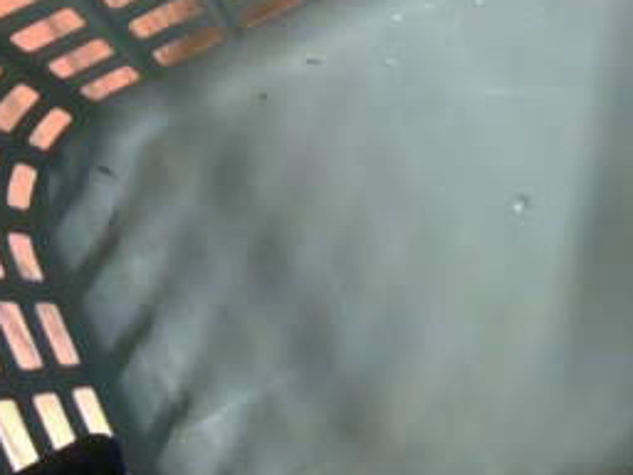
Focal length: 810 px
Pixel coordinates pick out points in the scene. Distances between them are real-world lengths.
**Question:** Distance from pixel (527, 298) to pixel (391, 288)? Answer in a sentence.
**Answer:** Going straight from pixel (391, 288) to pixel (527, 298) covers 5.6 centimetres.

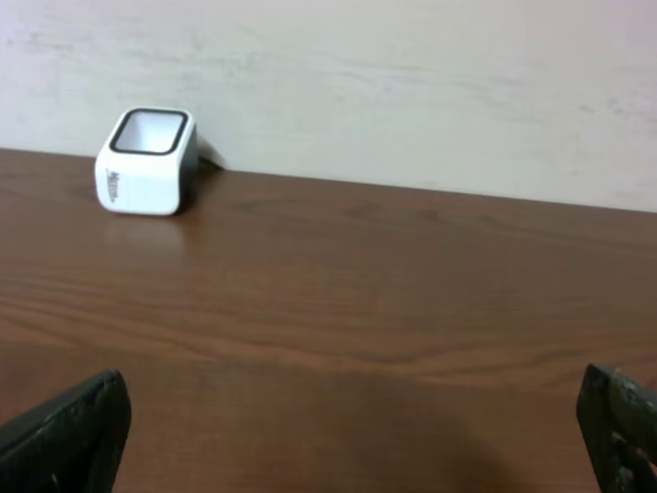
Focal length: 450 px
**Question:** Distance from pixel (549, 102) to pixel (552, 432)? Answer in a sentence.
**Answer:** Going straight from pixel (552, 432) to pixel (549, 102) covers 40.1 centimetres.

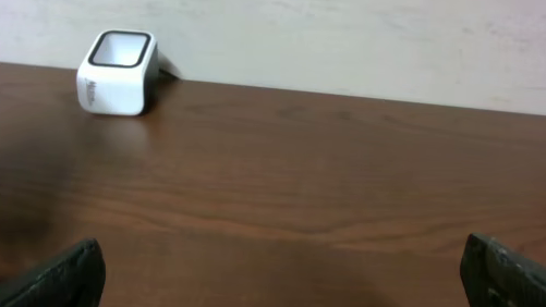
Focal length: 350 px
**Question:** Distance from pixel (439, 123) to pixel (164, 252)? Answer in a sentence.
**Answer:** Going straight from pixel (164, 252) to pixel (439, 123) covers 44.2 centimetres.

